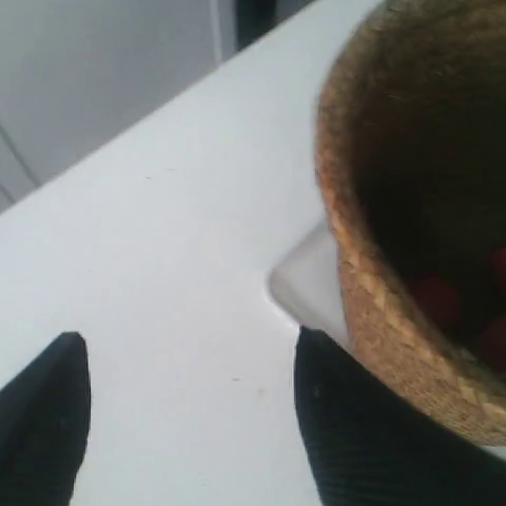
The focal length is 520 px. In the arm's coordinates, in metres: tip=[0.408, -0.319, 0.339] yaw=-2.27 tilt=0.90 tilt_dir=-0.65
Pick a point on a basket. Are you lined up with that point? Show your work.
Basket: at (421, 125)
Where the gripper would land if lowered vertically: (216, 493)
Gap right in the picture ≈ 0.156 m
Gap up in the picture ≈ 0.221 m
Picture right, in the arm's axes = (cos(yaw), sin(yaw)) = (cos(-2.27), sin(-2.27)) = (-0.644, -0.765)
Picture up, in the arm's axes = (-sin(yaw), cos(yaw)) = (0.765, -0.644)
Move = gap right × picture right + gap up × picture up = 0.156 × (-0.644, -0.765) + 0.221 × (0.765, -0.644) = (0.069, -0.262) m
New position = tip + move = (0.408, -0.319) + (0.069, -0.262) = (0.477, -0.581) m
Length of the move = √(0.069² + (-0.262)²) = 0.271 m
Lined up (within 0.02 m)? 0.271 ≥ 0.02, so no
